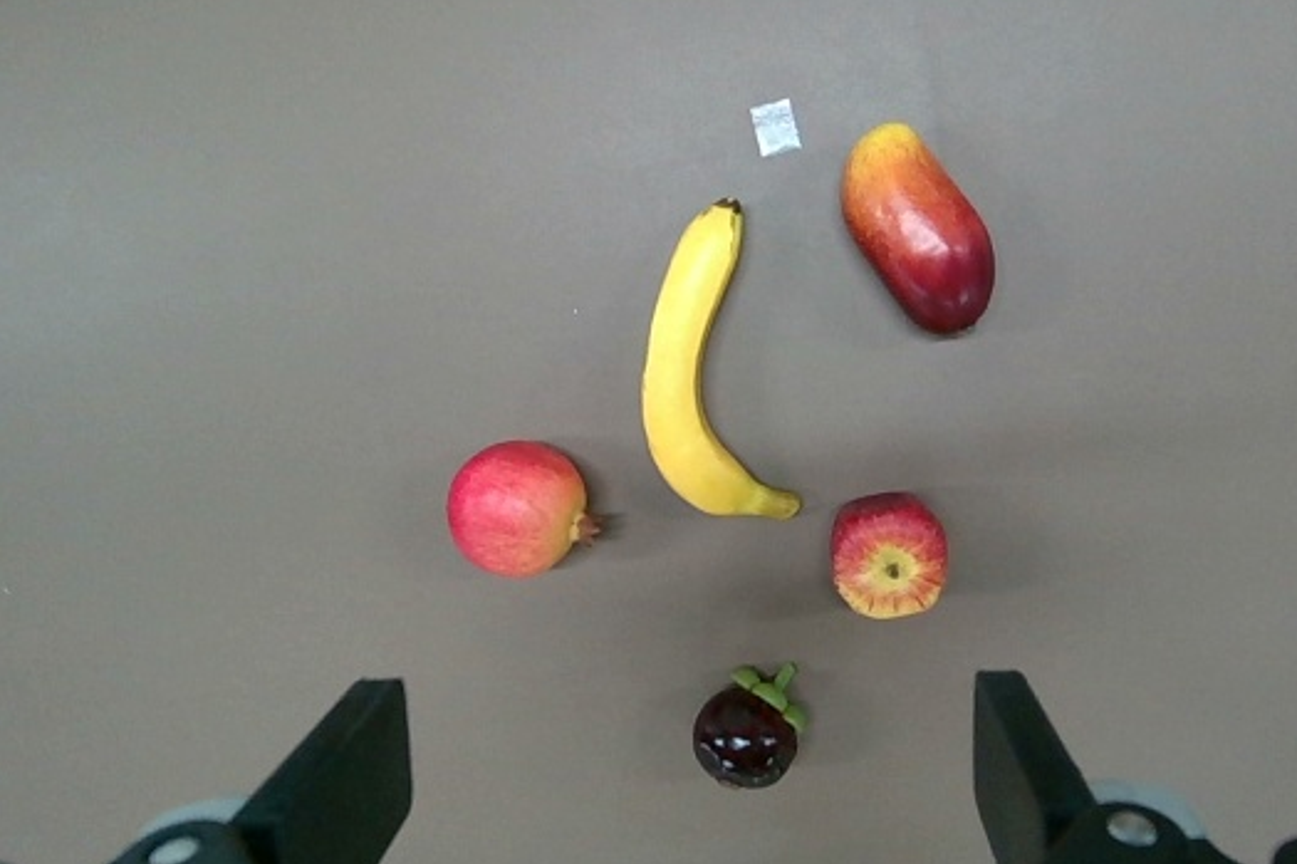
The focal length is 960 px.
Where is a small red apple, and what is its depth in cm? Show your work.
Position in the image: (889, 540)
Edges: (889, 493), (889, 617)
Size in the image = 617 − 493 = 124 px
Actual size ≈ 6.7 cm
Depth = focal length × actual size / size in the image = 960 × 6.7 / 124 = 51.9 cm
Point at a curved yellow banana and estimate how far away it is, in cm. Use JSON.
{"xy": [691, 459], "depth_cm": 55.1}
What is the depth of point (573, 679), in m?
0.601
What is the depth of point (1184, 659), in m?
0.572
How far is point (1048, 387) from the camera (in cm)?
56.6
